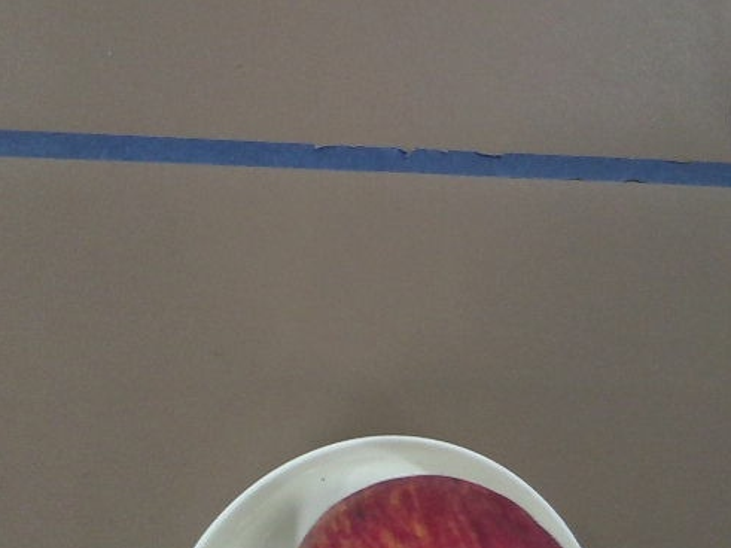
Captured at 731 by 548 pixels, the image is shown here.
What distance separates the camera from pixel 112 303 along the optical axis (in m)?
0.240

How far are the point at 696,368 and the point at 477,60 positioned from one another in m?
0.142

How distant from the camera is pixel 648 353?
251 mm

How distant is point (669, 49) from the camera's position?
275 millimetres

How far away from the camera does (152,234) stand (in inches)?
9.65

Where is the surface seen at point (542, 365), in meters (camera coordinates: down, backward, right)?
(0.033, -0.247, 0.063)

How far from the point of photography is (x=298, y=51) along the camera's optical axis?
0.262m

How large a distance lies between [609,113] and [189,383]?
187 millimetres

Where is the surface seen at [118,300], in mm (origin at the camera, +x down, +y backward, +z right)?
(9, -240, -85)

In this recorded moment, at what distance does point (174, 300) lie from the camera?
0.792ft

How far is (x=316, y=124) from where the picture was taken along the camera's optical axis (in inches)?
10.12

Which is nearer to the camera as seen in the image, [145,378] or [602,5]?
[145,378]

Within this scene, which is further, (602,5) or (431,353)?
(602,5)

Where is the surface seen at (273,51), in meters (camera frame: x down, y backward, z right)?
(-0.084, -0.261, -0.035)

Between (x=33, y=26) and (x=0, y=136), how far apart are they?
0.144ft

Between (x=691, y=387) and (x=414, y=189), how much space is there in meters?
0.124

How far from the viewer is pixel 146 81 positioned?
25.5cm

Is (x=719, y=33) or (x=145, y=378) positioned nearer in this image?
(x=145, y=378)

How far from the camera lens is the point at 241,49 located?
0.854ft

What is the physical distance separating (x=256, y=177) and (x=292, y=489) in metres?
0.110

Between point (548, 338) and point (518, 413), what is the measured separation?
1.14 inches
